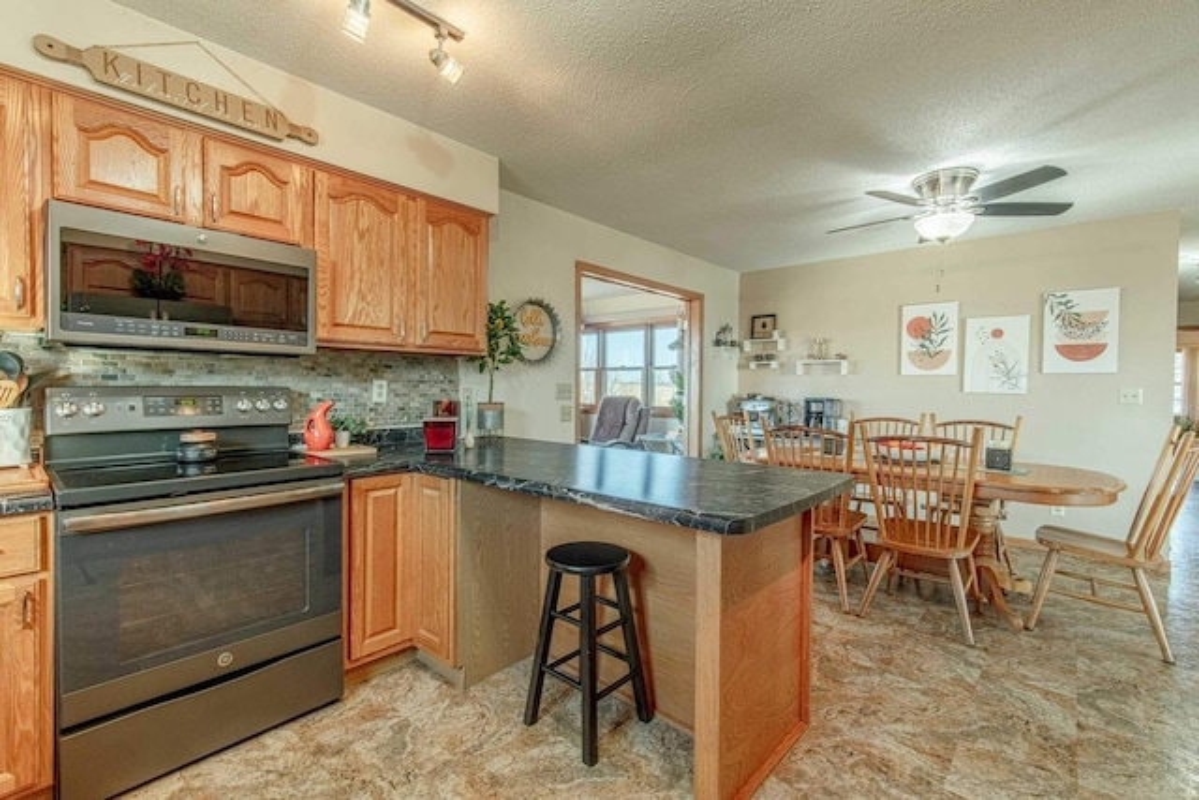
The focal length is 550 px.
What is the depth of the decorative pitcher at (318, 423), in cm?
232.8
